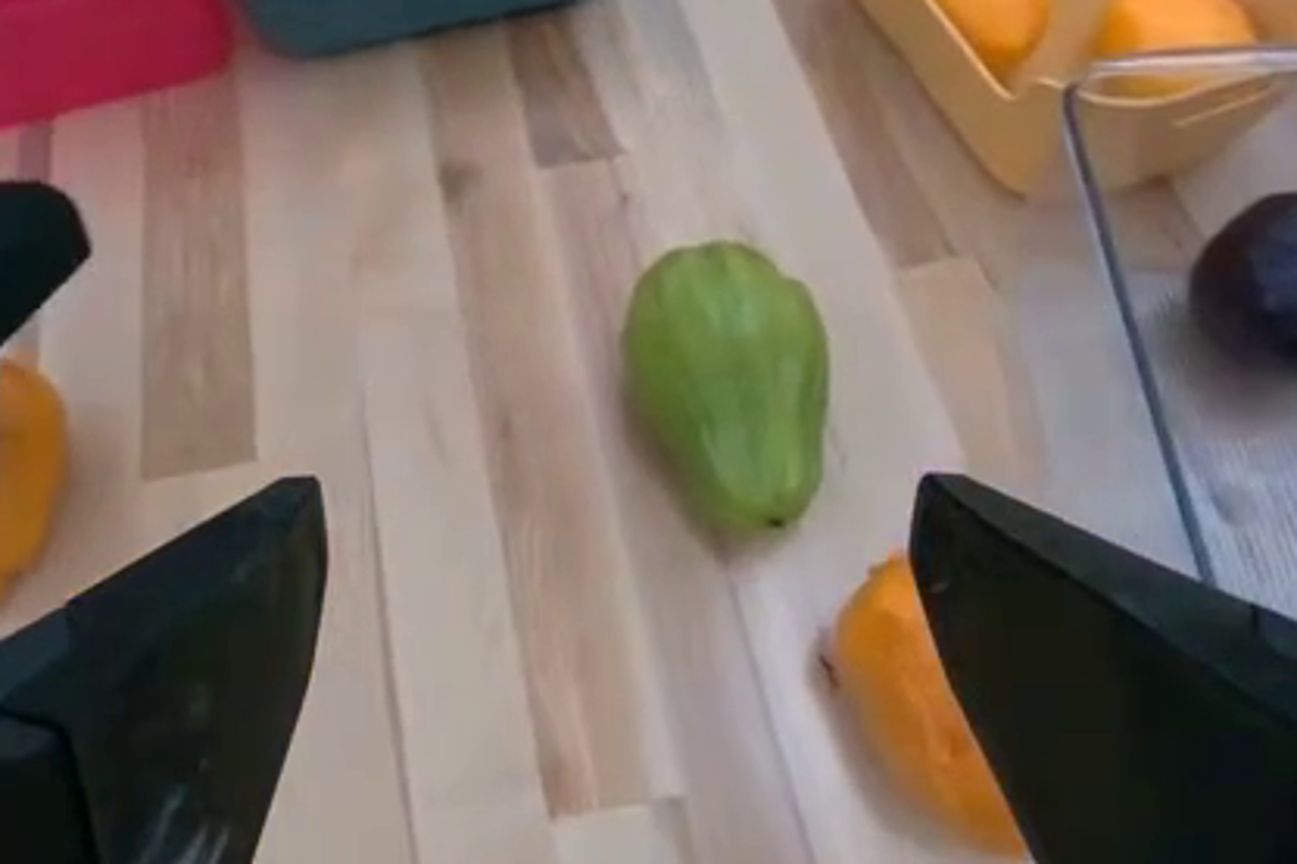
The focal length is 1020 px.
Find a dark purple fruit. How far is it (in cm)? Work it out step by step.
Pixel: (1295, 269)
Edges: (1290, 194), (1290, 372)
Size in the image = 372 - 194 = 178 px
Actual size: about 6.2 cm
Depth = focal length * actual size / size in the image = 1020 * 6.2 / 178 = 35.5 cm
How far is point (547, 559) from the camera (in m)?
0.367
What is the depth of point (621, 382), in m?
0.399
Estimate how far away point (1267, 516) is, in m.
0.358
